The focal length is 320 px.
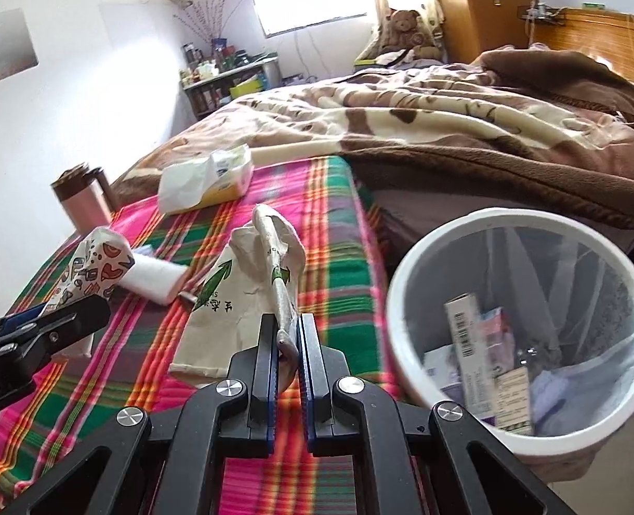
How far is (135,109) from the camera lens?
5.517 ft

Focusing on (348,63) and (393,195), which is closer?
(393,195)

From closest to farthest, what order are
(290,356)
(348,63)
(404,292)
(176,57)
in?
(290,356)
(404,292)
(176,57)
(348,63)

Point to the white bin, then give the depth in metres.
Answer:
(398,295), 0.240 metres

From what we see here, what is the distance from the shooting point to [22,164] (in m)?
0.930

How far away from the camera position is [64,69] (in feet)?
3.533

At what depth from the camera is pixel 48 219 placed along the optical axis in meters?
1.096

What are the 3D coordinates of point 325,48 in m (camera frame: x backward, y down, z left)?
(-2.306, -1.764, -0.119)

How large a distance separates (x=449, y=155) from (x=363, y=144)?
7.56 inches

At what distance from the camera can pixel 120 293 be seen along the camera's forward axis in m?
0.330

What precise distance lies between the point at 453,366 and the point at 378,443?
215 millimetres

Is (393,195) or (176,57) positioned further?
(176,57)

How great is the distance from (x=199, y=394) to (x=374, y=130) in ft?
2.565

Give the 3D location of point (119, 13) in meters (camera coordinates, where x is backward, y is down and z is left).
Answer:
(-1.379, -1.664, 1.289)

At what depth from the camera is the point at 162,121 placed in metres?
1.960

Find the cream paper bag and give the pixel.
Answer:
[236, 311]

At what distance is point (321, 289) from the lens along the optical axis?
270 mm

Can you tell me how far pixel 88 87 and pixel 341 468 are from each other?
2017 mm

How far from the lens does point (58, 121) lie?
110.7 cm
